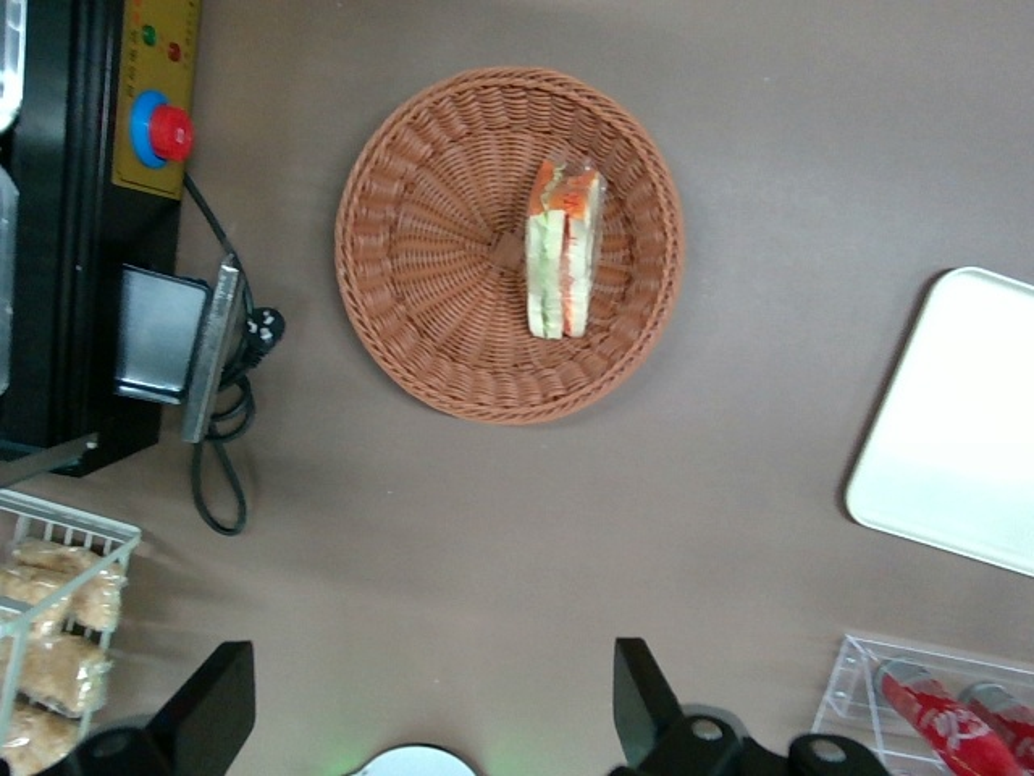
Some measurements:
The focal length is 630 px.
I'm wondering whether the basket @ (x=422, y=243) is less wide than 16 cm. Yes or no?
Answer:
No.
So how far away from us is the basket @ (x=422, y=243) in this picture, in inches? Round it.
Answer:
Approx. 22 in.
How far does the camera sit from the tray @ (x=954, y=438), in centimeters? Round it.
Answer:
Approx. 61 cm.
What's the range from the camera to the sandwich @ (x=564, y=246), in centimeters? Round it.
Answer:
Approx. 47 cm.
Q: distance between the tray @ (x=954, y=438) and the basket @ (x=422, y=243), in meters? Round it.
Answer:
Approx. 0.55 m.
